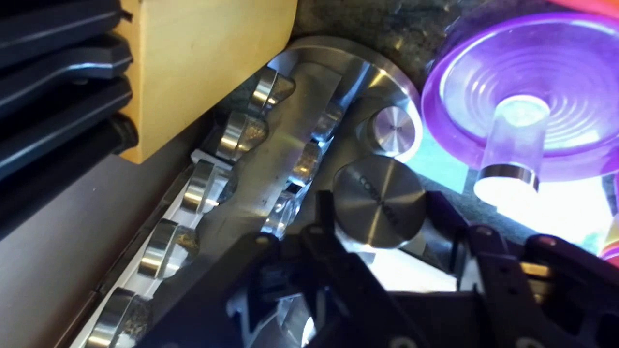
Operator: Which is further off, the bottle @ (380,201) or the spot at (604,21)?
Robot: spot at (604,21)
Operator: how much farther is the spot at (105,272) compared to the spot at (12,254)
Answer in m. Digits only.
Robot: 0.16
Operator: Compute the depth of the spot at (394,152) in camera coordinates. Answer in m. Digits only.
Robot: 0.32
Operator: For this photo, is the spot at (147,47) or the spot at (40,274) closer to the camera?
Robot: spot at (147,47)
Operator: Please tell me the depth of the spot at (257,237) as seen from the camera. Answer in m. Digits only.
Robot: 0.12
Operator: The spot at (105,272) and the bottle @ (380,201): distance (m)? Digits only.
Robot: 0.45
